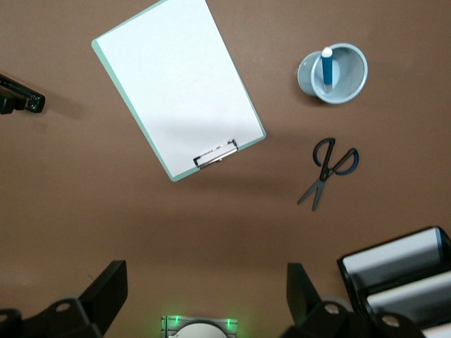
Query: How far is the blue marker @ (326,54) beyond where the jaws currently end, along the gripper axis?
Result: 260mm
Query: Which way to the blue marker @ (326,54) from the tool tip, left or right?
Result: right
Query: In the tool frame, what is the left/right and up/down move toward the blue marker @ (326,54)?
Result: 160mm to the right; 202mm up
